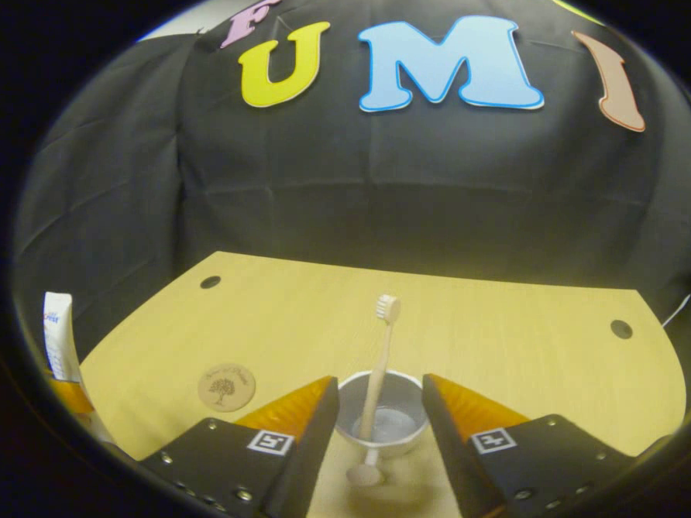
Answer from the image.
Along the viewing direction, how far away is the spot at 321,242?
1) 139.0 centimetres
2) 93.1 centimetres
3) 62.3 centimetres
=> 3) 62.3 centimetres
In three-dimensional space, how far apart are the spot at 193,176 and the spot at 282,379?
1) 129.6 centimetres
2) 80.7 centimetres
=> 2) 80.7 centimetres
Between the spot at 282,379 and the spot at 283,134, how much farther out is the latter?
1) 25.5 centimetres
2) 13.0 centimetres
=> 1) 25.5 centimetres
I'd like the distance from the camera to the spot at 479,122.
1) 60.1 centimetres
2) 34.0 centimetres
=> 2) 34.0 centimetres
